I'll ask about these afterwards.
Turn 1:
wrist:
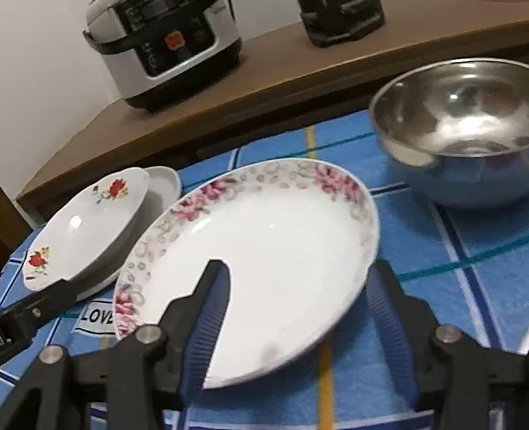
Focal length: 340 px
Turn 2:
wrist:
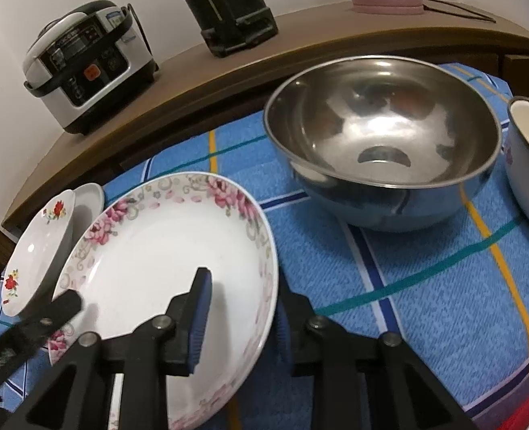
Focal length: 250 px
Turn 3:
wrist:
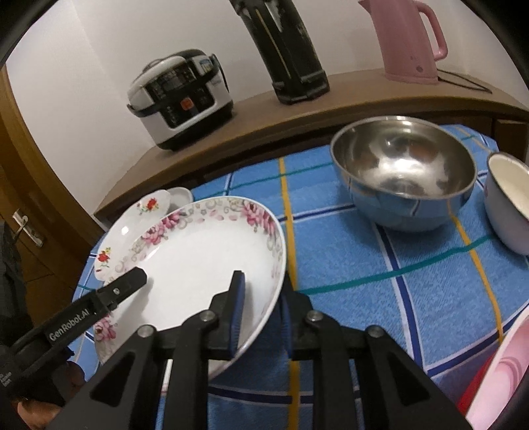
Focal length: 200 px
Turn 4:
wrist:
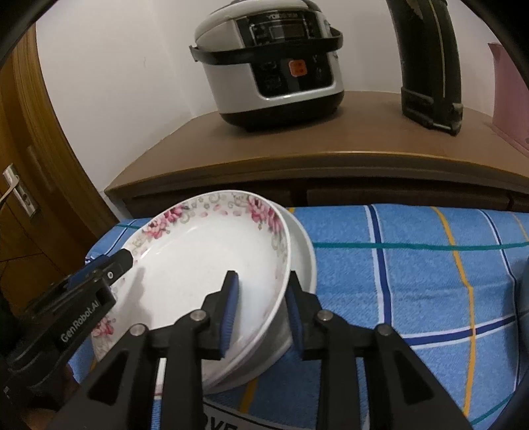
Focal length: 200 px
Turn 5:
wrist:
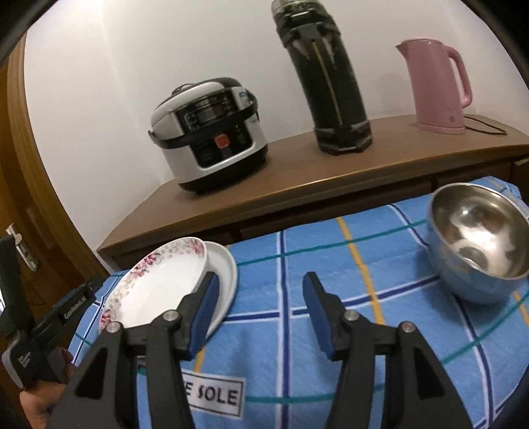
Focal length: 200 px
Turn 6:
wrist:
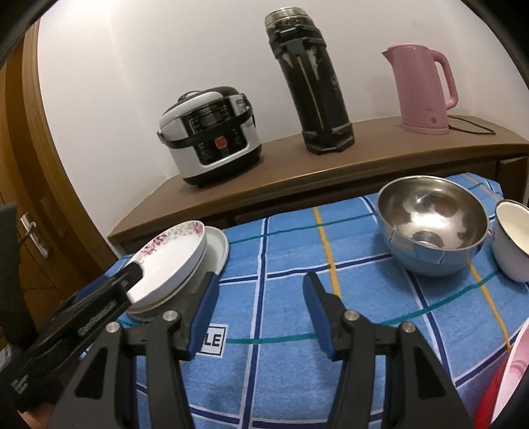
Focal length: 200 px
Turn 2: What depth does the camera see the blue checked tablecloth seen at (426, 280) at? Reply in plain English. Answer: Looks like 10.1 centimeters.
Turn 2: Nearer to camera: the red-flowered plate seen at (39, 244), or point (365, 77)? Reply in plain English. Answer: Point (365, 77), I think.
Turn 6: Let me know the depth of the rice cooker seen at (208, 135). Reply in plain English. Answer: 35.7 centimeters.
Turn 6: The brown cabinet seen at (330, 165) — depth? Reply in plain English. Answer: I'd estimate 30.9 centimeters.
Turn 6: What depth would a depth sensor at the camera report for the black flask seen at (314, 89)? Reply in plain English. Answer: The black flask seen at (314, 89) sits about 28.7 centimeters away.
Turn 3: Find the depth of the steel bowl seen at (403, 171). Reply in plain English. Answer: It's 15.3 centimeters away.
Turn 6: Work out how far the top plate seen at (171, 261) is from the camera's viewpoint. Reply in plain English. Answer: Estimated at 30.8 centimeters.
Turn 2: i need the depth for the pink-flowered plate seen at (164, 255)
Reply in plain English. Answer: Roughly 15.5 centimeters.
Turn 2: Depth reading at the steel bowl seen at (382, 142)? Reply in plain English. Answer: About 14.4 centimeters.
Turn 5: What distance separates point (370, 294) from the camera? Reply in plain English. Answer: 14.9 centimeters.
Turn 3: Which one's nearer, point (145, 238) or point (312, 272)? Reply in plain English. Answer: I'd say point (312, 272).
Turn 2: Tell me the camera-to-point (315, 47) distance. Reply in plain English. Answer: 22.1 centimeters.
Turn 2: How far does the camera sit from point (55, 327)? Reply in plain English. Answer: I'd say 10.2 centimeters.
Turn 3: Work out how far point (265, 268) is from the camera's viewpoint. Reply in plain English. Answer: That's 13.5 centimeters.
